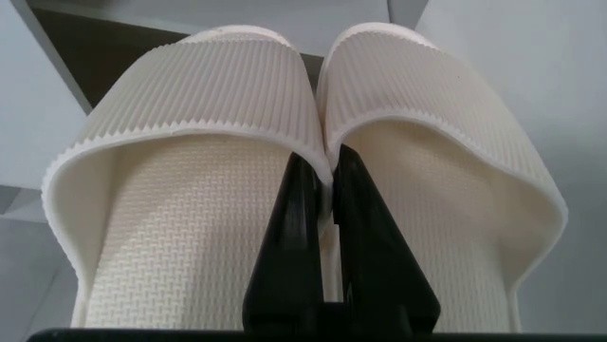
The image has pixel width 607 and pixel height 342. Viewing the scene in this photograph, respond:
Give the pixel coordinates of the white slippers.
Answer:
(190,228)

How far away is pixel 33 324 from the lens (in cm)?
39.1
